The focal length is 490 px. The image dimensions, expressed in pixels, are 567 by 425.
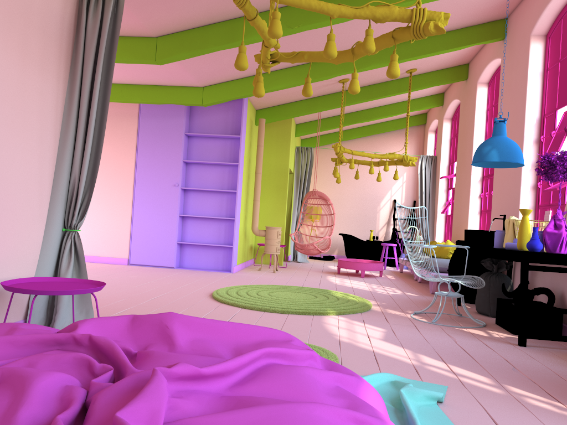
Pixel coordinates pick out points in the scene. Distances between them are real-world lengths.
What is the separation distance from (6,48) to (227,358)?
2525 millimetres

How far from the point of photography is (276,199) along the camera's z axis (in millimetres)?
10483

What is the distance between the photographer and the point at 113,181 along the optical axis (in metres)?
8.56

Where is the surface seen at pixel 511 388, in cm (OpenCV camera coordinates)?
(141, 105, 303)

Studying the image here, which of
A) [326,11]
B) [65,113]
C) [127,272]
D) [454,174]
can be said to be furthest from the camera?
[454,174]

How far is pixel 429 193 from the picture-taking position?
11497 mm

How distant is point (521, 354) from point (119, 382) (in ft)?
11.4

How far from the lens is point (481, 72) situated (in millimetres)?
8335

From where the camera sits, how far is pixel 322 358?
234 cm

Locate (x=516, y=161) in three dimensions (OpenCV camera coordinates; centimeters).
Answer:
(239, -58, 503)

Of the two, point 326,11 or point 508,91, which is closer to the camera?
point 326,11

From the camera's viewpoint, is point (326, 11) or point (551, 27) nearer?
point (326, 11)

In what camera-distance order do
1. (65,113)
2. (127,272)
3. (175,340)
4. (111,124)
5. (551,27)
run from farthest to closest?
(111,124), (127,272), (551,27), (65,113), (175,340)

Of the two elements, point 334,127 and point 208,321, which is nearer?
point 208,321

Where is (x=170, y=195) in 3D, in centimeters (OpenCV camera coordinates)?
(-193, -40, 843)

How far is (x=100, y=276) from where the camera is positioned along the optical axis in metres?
6.85

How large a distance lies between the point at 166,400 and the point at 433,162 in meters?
11.1

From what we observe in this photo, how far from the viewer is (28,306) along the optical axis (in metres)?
3.55

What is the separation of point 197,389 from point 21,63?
2.79 metres

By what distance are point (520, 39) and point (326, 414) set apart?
6680mm

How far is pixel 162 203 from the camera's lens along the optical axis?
8.44 meters

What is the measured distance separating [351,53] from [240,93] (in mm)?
3730

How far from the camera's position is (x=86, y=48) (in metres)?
3.84
